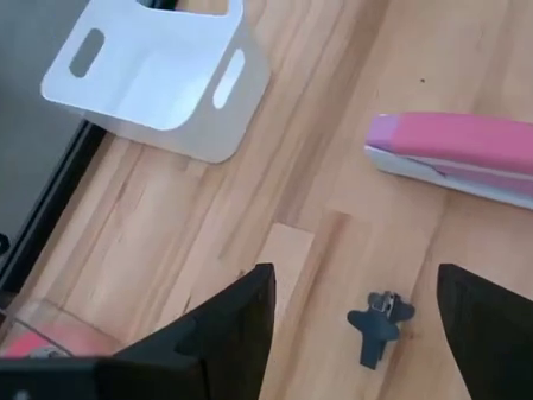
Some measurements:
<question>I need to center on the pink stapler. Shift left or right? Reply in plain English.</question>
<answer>The answer is right.</answer>
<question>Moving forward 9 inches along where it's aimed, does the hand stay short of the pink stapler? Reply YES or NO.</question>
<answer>NO.</answer>
